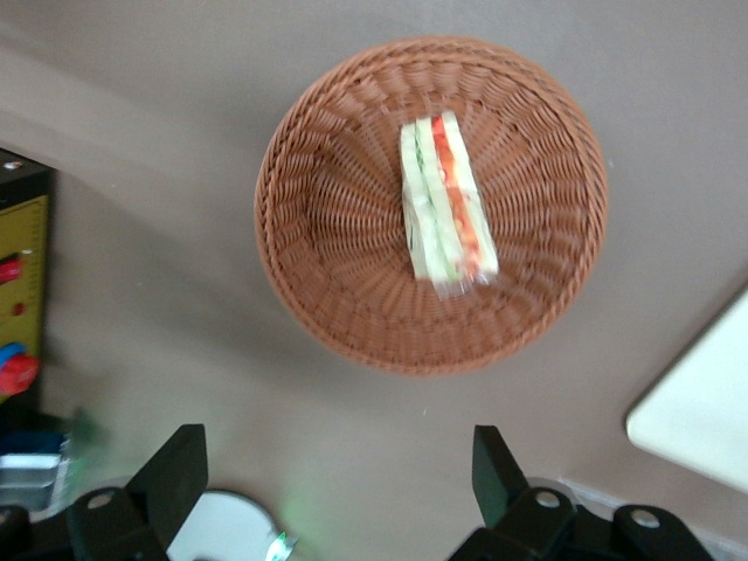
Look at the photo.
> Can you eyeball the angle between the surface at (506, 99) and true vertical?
32°
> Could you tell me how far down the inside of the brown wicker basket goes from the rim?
4.7 cm
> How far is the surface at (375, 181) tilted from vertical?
88°
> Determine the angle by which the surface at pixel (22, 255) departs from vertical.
0°
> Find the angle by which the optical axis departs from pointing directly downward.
26°
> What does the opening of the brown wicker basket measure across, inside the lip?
27.4 cm
